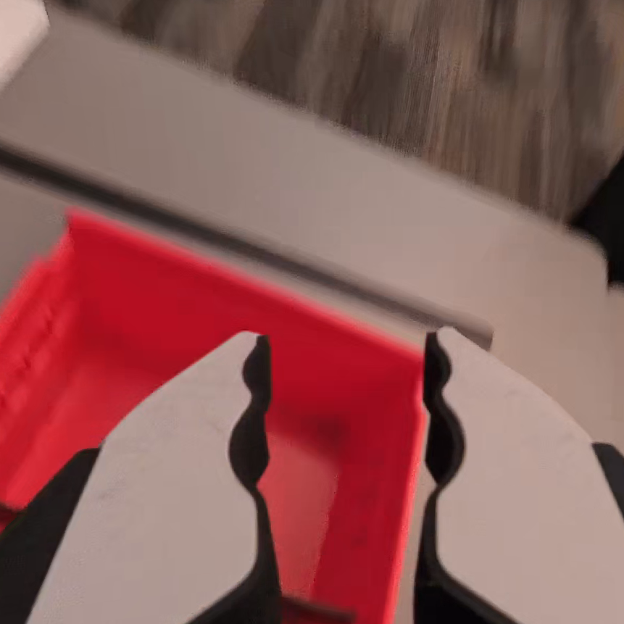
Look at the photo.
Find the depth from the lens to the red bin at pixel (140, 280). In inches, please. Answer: 13.3 in
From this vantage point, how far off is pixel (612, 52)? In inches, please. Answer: 93.0 in
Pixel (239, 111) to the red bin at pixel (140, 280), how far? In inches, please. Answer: 10.3 in
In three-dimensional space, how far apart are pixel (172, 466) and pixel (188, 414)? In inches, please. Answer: 0.5 in
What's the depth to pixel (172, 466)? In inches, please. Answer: 3.5 in
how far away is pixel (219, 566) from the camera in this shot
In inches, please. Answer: 2.8 in
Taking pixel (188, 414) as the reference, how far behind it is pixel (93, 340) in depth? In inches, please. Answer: 11.1 in
